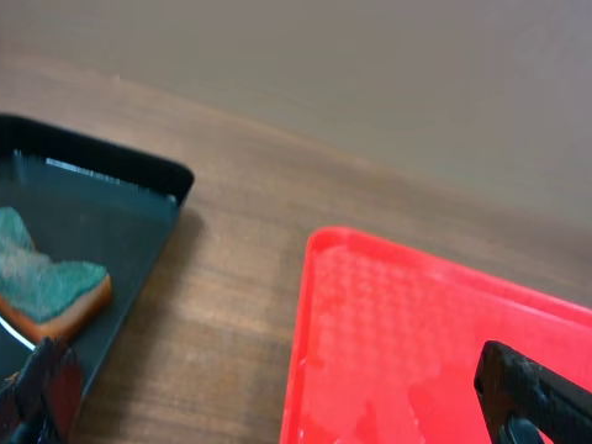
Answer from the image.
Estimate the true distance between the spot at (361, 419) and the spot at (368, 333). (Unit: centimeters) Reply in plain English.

A straight line from the spot at (361, 419) to the spot at (368, 333) would be 7.3 centimeters long.

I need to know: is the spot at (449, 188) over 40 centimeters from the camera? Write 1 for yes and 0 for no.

1

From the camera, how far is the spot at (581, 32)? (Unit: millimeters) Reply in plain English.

The estimated depth of the spot at (581, 32) from the camera is 504 millimeters.

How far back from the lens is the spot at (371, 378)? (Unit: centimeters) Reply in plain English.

The distance between the lens and the spot at (371, 378) is 28.2 centimeters.

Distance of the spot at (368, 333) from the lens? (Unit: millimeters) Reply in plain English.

The depth of the spot at (368, 333) is 314 millimeters.

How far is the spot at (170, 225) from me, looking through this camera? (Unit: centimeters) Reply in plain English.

From the viewpoint of this photo, the spot at (170, 225) is 33.6 centimeters away.

